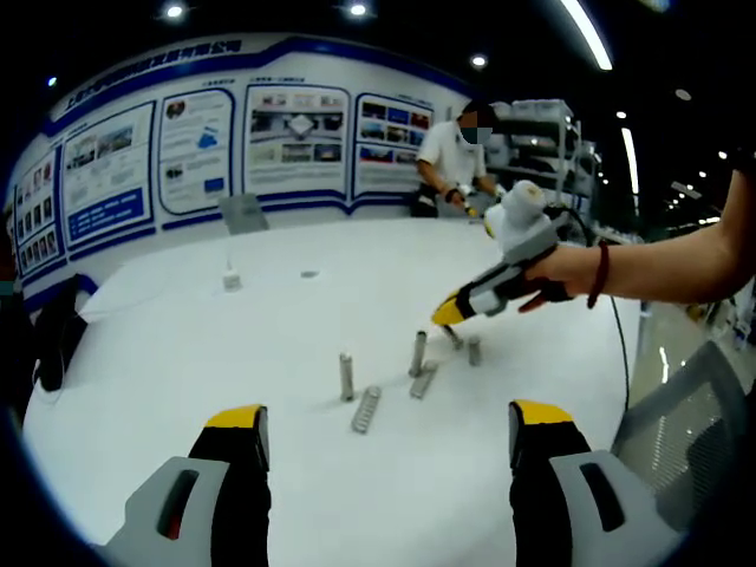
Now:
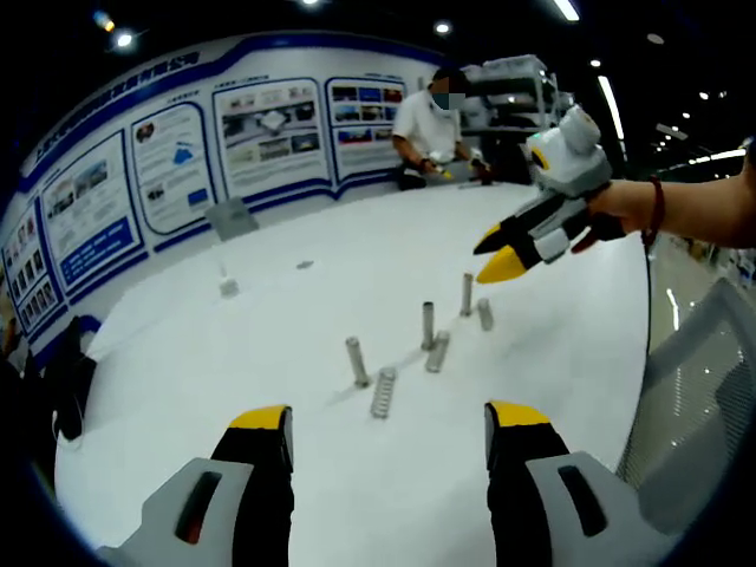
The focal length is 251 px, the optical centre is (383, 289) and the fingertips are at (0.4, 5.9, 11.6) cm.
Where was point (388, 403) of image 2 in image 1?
[369, 420]
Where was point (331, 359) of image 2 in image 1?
[321, 370]
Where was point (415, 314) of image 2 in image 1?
[408, 341]
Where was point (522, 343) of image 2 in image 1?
[506, 382]
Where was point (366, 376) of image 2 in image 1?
[353, 391]
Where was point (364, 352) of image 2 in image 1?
[354, 369]
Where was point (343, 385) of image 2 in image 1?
[328, 396]
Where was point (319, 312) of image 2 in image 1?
[316, 322]
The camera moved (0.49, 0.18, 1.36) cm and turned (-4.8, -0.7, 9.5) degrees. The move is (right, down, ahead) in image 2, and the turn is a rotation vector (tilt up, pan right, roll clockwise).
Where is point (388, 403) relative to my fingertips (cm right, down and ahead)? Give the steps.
In image 1: (369, 420)
Lens distortion: small
Without the rotation = (369, 420) rotated by (4.8, 0.7, -9.5) degrees = (392, 395)
Parallax in y = 395 - 403 = -8 px, too small to triangulate
Depth by eye ≈ 21.5 cm
Right of the camera ≈ 0.5 cm
Down from the camera ≈ 10.6 cm
From the fingertips = (right, down, depth) - fingertips = (0.5, 10.6, 21.5) - (0.4, 5.9, 11.6) = (0.1, 4.7, 9.9) cm
Between the fingers? no
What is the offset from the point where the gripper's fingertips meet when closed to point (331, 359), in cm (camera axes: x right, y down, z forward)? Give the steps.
In image 1: (321, 370)
Lens distortion: small
Without the rotation = (321, 370) rotated by (4.8, 0.7, -9.5) degrees = (338, 356)
Parallax in x = 338 - 331 = 7 px, too small to triangulate
Depth by eye ≈ 27.4 cm
Right of the camera ≈ -5.9 cm
Down from the camera ≈ 8.0 cm
From the fingertips = (right, down, depth) - fingertips = (-5.9, 8.0, 27.4) - (0.4, 5.9, 11.6) = (-6.3, 2.1, 15.8) cm
Between the fingers? no
